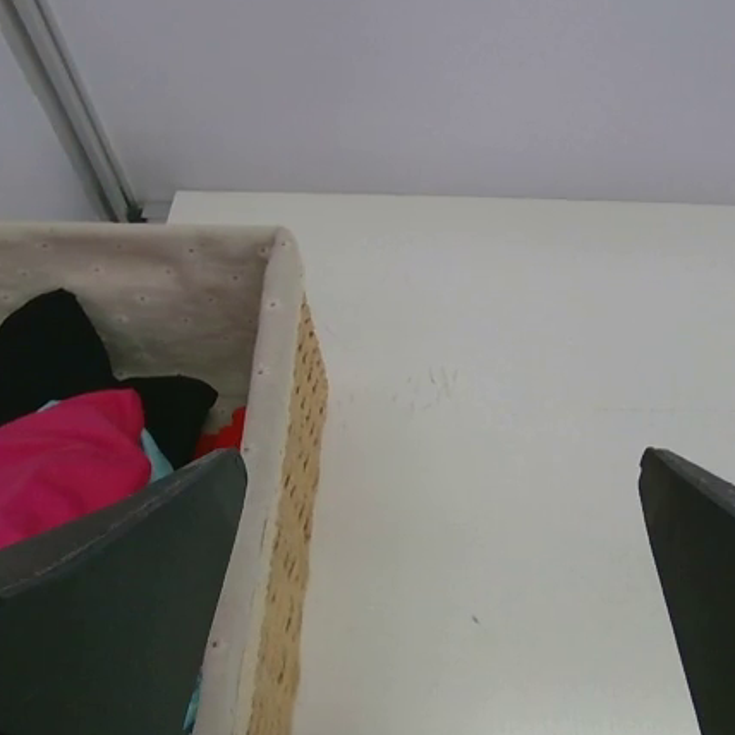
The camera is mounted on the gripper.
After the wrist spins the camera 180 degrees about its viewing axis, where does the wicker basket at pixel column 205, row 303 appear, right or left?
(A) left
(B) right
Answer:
B
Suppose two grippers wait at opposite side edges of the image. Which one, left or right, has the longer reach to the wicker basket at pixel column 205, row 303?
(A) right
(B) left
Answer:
A
